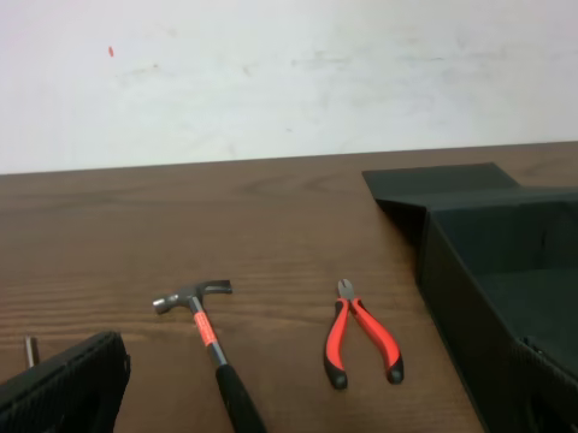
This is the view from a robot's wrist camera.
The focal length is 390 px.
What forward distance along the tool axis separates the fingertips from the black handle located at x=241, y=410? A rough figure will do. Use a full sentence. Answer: Counting only the direction the gripper points, the black handle located at x=241, y=410 is ahead of the jaw tips by 0.10 m.
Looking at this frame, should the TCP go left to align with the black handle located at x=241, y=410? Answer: yes
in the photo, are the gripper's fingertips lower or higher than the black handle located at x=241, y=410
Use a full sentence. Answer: In the photo, the gripper's fingertips appear higher than the black handle located at x=241, y=410.
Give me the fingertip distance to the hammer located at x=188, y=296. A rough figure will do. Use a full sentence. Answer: The gap between the jaw tips and the hammer located at x=188, y=296 is about 0.27 m.
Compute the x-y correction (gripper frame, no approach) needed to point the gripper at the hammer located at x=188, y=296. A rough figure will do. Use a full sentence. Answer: The alignment correction needed for the hammer located at x=188, y=296 in gripper coordinates is 0.11 m to the left and 0.14 m down.
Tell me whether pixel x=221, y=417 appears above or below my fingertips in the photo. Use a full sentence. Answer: In the photo, pixel x=221, y=417 is below the fingertips.
